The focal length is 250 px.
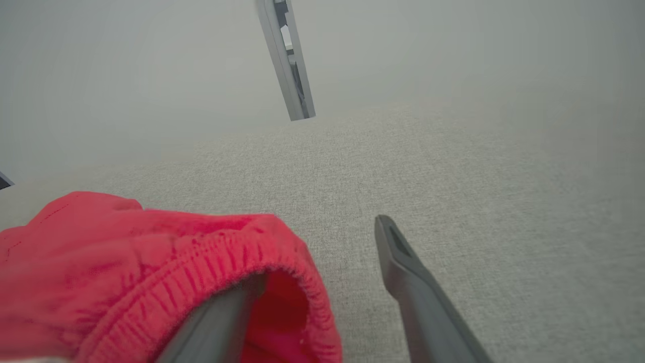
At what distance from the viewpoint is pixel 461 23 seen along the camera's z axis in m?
0.503

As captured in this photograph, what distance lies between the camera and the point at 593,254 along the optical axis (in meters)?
0.122

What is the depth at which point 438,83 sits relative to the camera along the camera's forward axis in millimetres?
587

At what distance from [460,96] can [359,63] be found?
0.338 metres

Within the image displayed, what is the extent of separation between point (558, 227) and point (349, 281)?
12.5 cm

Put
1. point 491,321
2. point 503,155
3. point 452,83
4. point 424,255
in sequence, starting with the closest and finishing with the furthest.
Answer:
point 491,321 → point 424,255 → point 503,155 → point 452,83

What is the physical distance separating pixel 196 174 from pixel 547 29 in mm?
737

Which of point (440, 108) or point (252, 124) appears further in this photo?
point (252, 124)

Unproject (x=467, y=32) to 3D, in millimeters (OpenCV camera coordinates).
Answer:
(311, -359, 513)

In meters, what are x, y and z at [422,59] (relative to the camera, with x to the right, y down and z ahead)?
(0.227, -0.321, 0.553)

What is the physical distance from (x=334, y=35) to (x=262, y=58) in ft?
0.550

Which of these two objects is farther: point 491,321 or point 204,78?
point 204,78

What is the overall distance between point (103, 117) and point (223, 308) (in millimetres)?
838

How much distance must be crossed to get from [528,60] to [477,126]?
1.665 feet

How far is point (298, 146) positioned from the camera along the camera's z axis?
27.0 centimetres

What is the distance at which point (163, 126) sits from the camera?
0.664m

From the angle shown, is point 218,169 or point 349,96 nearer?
point 218,169

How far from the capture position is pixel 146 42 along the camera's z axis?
0.534 metres

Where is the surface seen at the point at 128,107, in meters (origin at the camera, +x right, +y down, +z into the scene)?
(-0.497, -0.243, 0.629)

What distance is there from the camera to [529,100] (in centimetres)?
25.9

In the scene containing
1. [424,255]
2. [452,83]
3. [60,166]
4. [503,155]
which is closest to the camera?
[424,255]

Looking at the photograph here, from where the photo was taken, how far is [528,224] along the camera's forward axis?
0.144 meters

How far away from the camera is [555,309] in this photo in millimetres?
109
